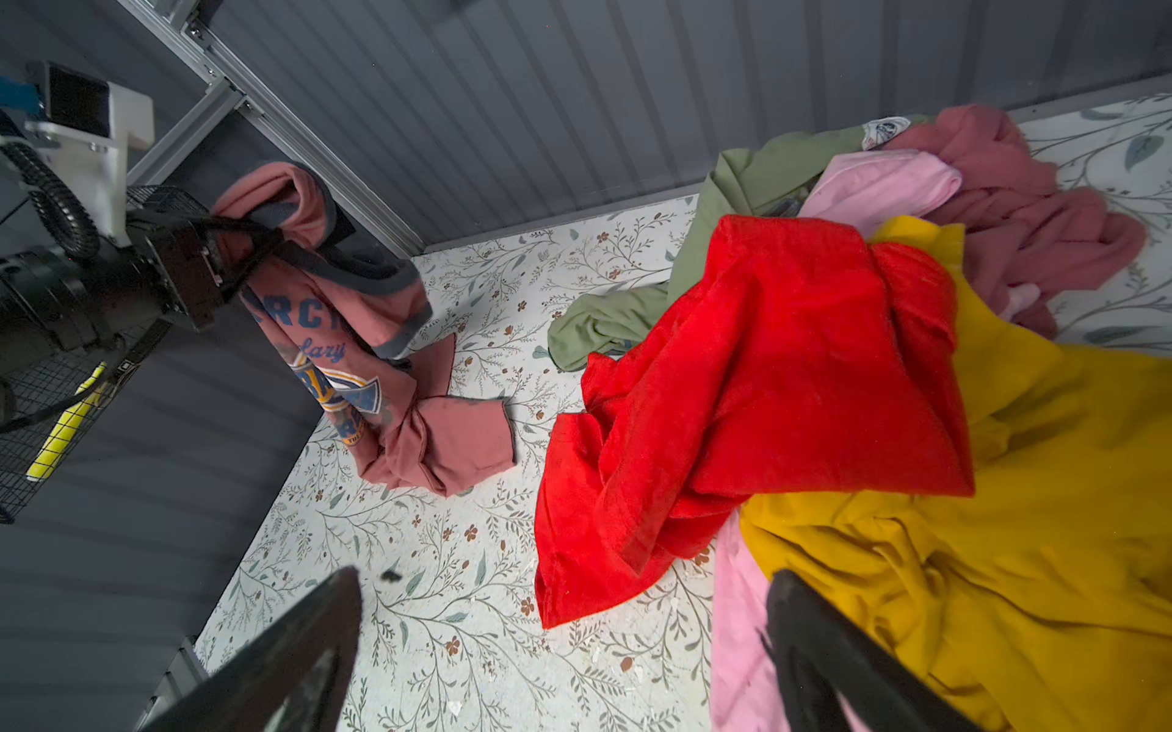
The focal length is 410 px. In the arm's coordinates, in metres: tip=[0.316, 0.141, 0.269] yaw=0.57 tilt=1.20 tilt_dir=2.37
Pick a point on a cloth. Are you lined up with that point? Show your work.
Cloth: at (336, 318)
Going straight down, the gripper lands at: (751, 663)
Offset right in the image ≈ -0.291 m
Offset up in the image ≈ 0.266 m
Image right, in the arm's axes = (cos(yaw), sin(yaw)) = (cos(0.57), sin(0.57)) = (0.842, 0.540)
Image up, in the arm's axes = (-sin(yaw), cos(yaw)) = (-0.540, 0.842)
Move = offset right × image right + offset up × image up = -0.291 × (0.842, 0.540) + 0.266 × (-0.540, 0.842) = (-0.389, 0.067) m
Target = tip + move = (0.316, 0.141) + (-0.389, 0.067) = (-0.073, 0.208) m
Distance to move = √((-0.389)² + 0.067²) = 0.395 m
Lined up (within 0.02 m)? 0.395 ≥ 0.02, so no
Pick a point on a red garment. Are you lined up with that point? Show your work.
Red garment: at (787, 385)
Going straight down, the gripper lands at: (751, 663)
Offset right in the image ≈ 0.068 m
Offset up in the image ≈ 0.100 m
Image right, in the arm's axes = (cos(yaw), sin(yaw)) = (cos(0.57), sin(0.57)) = (0.842, 0.540)
Image up, in the arm's axes = (-sin(yaw), cos(yaw)) = (-0.540, 0.842)
Move = offset right × image right + offset up × image up = 0.068 × (0.842, 0.540) + 0.100 × (-0.540, 0.842) = (0.003, 0.121) m
Target = tip + move = (0.316, 0.141) + (0.003, 0.121) = (0.319, 0.262) m
Distance to move = √(0.003² + 0.121²) = 0.121 m
Lined up (within 0.02 m)? 0.121 ≥ 0.02, so no
